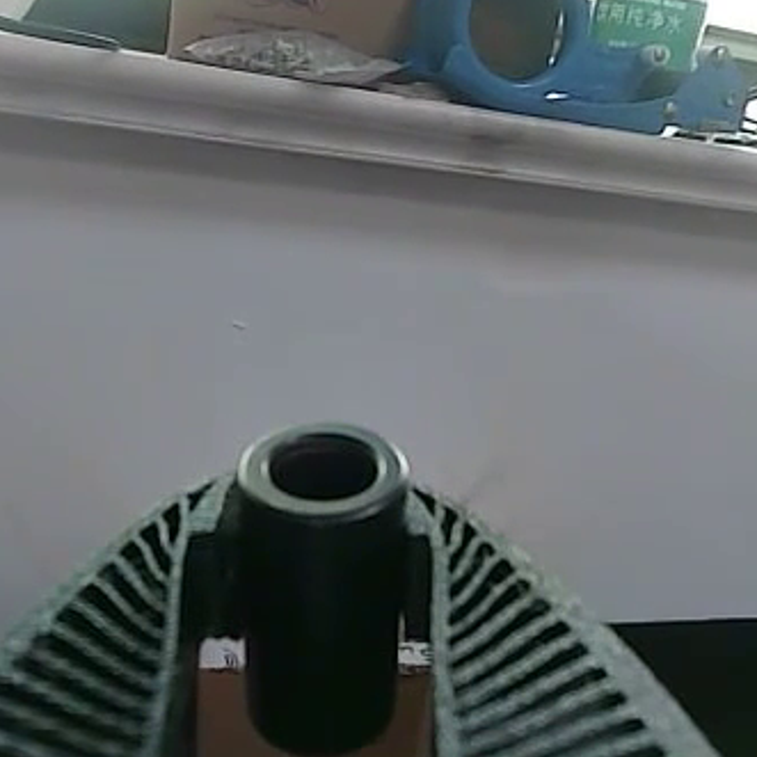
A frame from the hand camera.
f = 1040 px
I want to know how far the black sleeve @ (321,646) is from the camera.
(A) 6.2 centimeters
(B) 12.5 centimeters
B
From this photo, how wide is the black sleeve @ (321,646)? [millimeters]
21 millimeters.
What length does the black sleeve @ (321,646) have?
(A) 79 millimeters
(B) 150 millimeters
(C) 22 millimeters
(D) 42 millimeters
D
